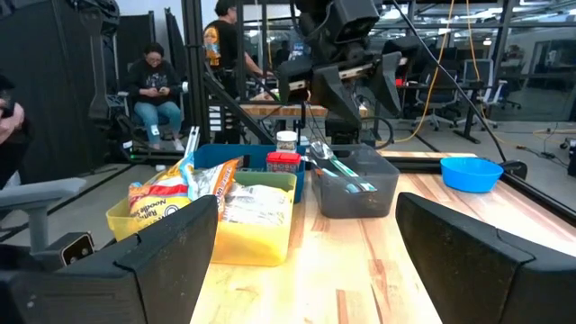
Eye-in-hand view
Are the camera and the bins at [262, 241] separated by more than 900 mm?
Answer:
No.
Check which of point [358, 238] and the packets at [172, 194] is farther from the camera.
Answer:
Point [358, 238].
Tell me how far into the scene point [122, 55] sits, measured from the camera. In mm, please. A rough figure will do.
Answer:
Around 3298 mm.
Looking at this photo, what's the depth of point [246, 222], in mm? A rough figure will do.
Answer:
Around 361 mm.
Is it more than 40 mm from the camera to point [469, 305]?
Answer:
Yes.
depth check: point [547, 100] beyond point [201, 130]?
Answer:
Yes.
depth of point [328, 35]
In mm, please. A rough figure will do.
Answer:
Around 357 mm.
